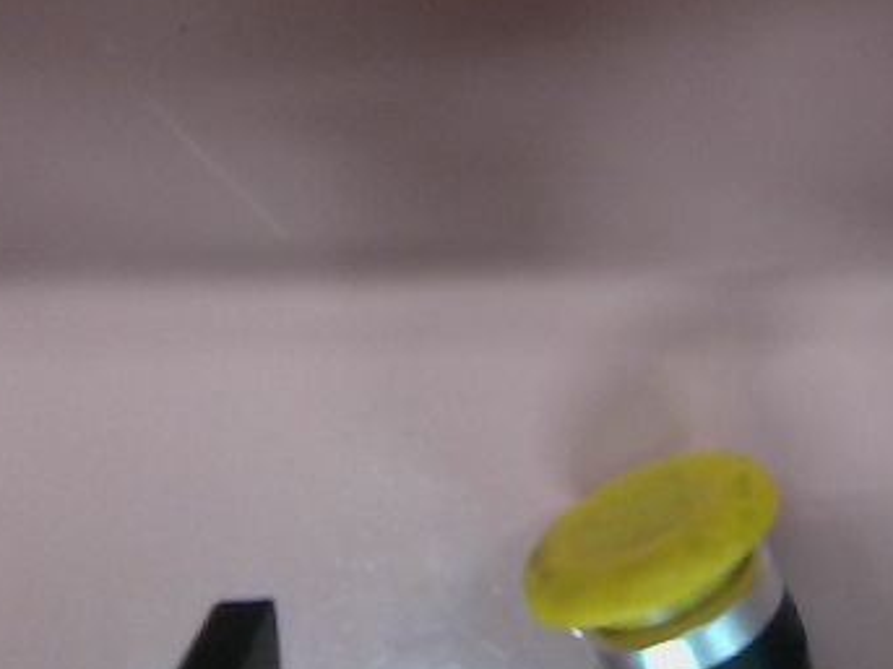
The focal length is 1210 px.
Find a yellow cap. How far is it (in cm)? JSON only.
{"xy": [652, 545], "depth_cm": 16.0}
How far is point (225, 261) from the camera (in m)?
0.191
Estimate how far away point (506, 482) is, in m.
0.192
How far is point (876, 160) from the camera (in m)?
0.183
